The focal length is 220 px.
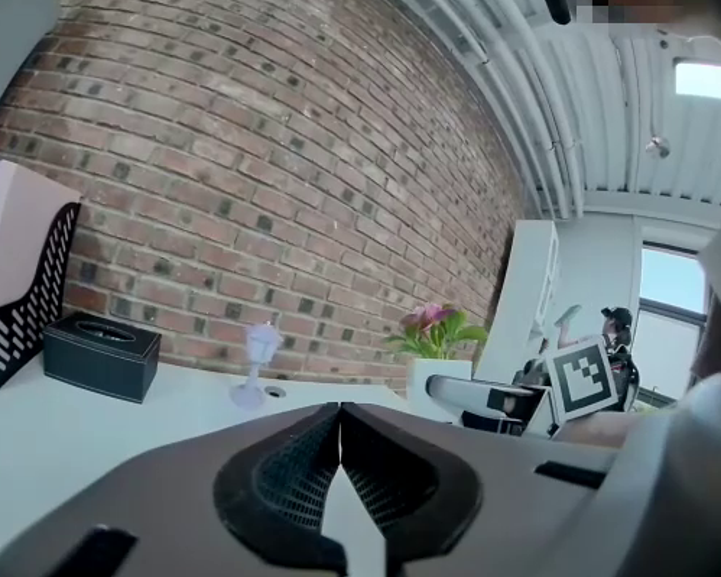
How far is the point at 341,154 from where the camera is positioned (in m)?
0.59

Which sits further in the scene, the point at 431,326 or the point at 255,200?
the point at 255,200

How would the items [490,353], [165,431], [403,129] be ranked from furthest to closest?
[490,353], [403,129], [165,431]

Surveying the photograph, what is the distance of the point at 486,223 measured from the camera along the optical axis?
1197 mm

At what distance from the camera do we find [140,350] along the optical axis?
0.843 feet

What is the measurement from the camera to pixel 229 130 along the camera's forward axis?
0.40 meters

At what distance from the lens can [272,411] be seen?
421 millimetres

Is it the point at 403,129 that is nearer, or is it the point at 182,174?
the point at 182,174

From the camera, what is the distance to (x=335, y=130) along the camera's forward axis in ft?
1.87

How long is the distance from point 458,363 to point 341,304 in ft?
1.60

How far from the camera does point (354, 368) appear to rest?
0.77m

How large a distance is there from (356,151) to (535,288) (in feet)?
4.26

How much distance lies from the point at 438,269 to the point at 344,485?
0.87 metres

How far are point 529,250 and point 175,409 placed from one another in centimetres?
181.0

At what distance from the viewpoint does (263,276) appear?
0.52 meters

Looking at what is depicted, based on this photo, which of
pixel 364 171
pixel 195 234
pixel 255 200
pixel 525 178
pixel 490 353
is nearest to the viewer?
pixel 195 234

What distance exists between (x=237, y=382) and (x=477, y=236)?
1.29 m

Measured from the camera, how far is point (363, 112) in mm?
610

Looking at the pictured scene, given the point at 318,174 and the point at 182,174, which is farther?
the point at 318,174

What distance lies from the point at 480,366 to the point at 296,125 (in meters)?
1.56

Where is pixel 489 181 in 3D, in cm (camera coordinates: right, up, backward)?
(79.0, 64.5, -116.8)

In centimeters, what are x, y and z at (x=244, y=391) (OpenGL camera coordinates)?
(-24.9, -22.7, -40.8)

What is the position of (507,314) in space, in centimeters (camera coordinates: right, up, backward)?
(94.4, -16.2, -126.9)
